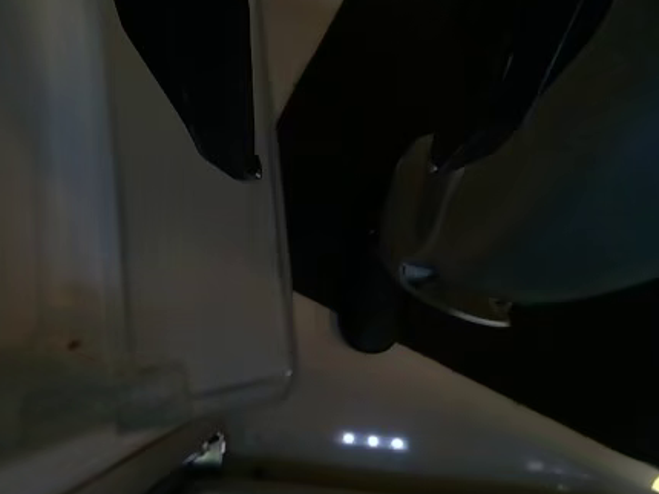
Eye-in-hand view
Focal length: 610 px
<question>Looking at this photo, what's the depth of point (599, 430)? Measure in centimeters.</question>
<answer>63.3 centimeters</answer>
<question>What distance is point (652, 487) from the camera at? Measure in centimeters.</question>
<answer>63.2 centimeters</answer>
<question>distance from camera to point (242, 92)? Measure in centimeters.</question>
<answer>8.8 centimeters</answer>
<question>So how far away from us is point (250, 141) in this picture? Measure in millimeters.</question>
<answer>98 millimeters</answer>
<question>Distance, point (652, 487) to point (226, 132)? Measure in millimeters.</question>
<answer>690 millimeters</answer>
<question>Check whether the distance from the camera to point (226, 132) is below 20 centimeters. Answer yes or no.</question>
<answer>yes</answer>
